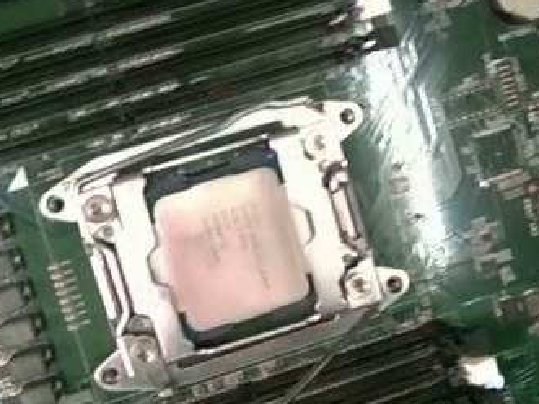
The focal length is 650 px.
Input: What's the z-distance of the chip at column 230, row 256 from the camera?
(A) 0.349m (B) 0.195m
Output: (B) 0.195m
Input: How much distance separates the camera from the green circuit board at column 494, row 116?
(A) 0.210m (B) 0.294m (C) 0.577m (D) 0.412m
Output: (A) 0.210m
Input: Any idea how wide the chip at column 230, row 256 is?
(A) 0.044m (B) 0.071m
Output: (A) 0.044m
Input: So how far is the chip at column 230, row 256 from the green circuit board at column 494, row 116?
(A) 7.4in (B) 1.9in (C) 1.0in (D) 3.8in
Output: (D) 3.8in
